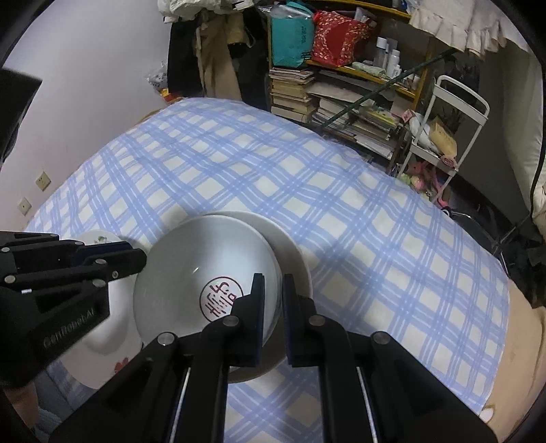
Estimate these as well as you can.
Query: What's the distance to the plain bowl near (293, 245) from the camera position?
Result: 14.7 cm
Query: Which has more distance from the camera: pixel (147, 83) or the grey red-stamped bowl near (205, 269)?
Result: pixel (147, 83)
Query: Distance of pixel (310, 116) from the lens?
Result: 90.7 cm
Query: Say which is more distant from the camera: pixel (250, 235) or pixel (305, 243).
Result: pixel (305, 243)
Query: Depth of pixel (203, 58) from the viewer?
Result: 74.4 cm
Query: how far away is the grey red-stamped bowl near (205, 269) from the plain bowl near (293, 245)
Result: 7.6 cm
